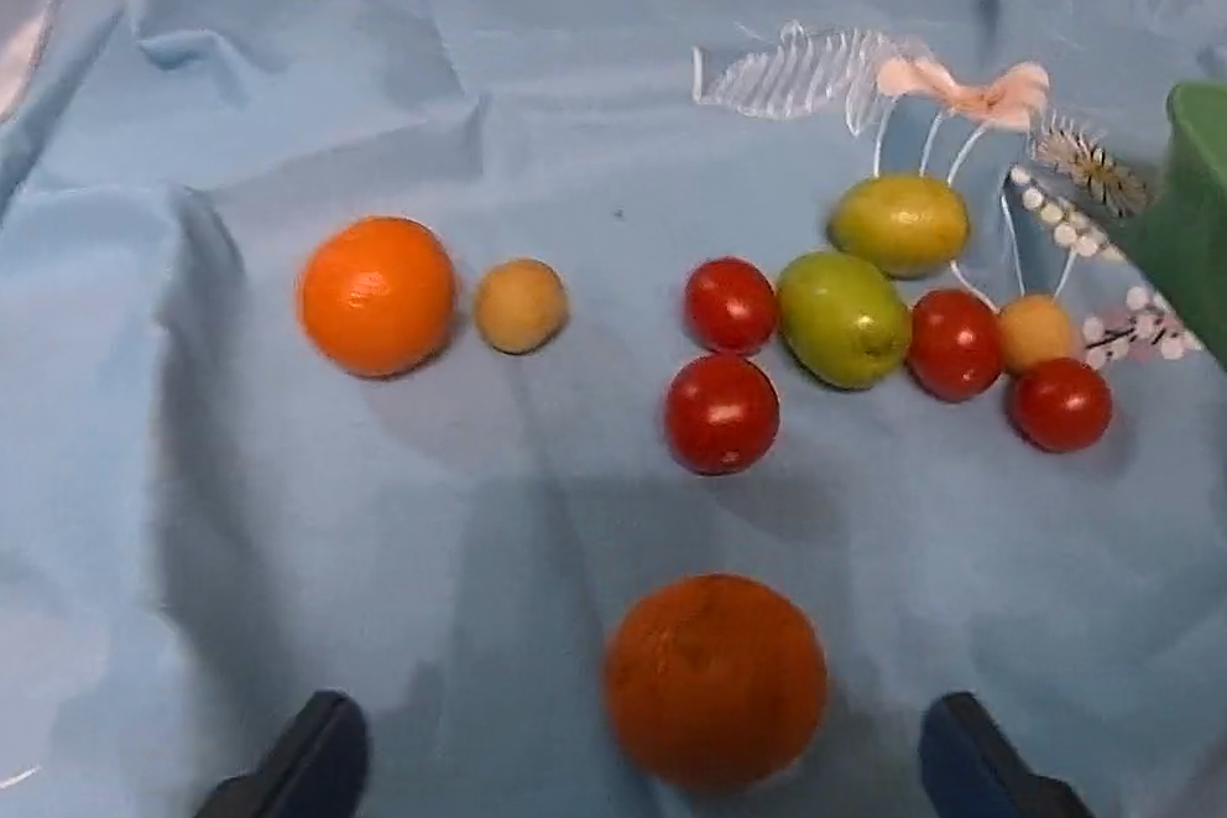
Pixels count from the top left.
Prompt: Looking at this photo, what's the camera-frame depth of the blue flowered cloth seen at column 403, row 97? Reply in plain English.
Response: In camera coordinates, the blue flowered cloth seen at column 403, row 97 has a depth of 23 cm.

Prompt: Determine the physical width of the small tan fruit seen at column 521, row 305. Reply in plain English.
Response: The width of the small tan fruit seen at column 521, row 305 is 3 cm.

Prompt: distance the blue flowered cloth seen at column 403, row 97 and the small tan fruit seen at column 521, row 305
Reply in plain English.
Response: Straight-line distance, the blue flowered cloth seen at column 403, row 97 to the small tan fruit seen at column 521, row 305: 11 cm.

